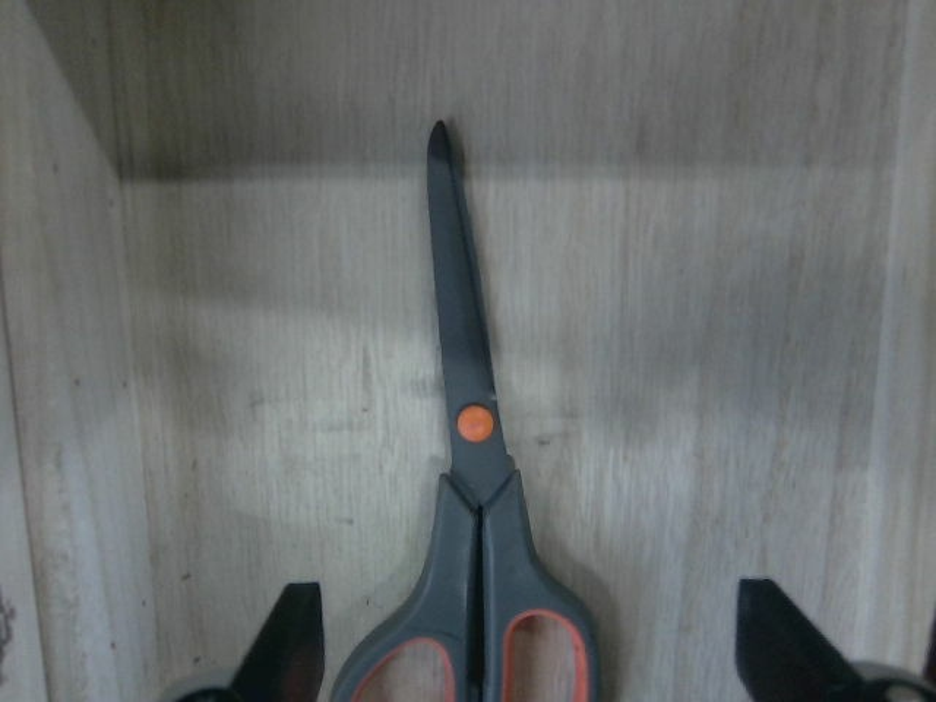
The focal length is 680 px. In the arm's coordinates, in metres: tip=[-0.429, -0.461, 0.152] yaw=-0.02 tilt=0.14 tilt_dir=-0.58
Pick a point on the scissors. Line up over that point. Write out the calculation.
Scissors: pixel (483, 584)
Going straight down, the gripper lands at: (504, 541)
Error right in the picture: about -0.006 m
Error up in the picture: about -0.014 m
Picture right, in the arm's axes = (cos(yaw), sin(yaw)) = (cos(-0.02), sin(-0.02)) = (1.000, -0.020)
Picture up, in the arm's axes = (-sin(yaw), cos(yaw)) = (0.020, 1.000)
Move = error right * picture right + error up * picture up = -0.006 * (1.000, -0.020) + (-0.014) * (0.020, 1.000) = (-0.006, -0.014) m
Target = tip + move = (-0.429, -0.461) + (-0.006, -0.014) = (-0.435, -0.475) m
Length of the move = sqrt((-0.006)^2 + (-0.014)^2) = 0.015 m
Lined up before the move (within 0.02 m)? 0.015 < 0.02, so yes
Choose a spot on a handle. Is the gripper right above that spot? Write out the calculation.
Handle: pixel (521, 591)
Going straight down, the gripper lands at: (504, 541)
Error right in the picture: about 0.005 m
Error up in the picture: about -0.015 m
Picture right, in the arm's axes = (cos(yaw), sin(yaw)) = (cos(-0.02), sin(-0.02)) = (1.000, -0.020)
Picture up, in the arm's axes = (-sin(yaw), cos(yaw)) = (0.020, 1.000)
Move = error right * picture right + error up * picture up = 0.005 * (1.000, -0.020) + (-0.015) * (0.020, 1.000) = (0.005, -0.015) m
Target = tip + move = (-0.429, -0.461) + (0.005, -0.015) = (-0.424, -0.476) m
Length of the move = sqrt(0.005^2 + (-0.015)^2) = 0.016 m
Lined up (within 0.02 m)? 0.016 < 0.02, so yes
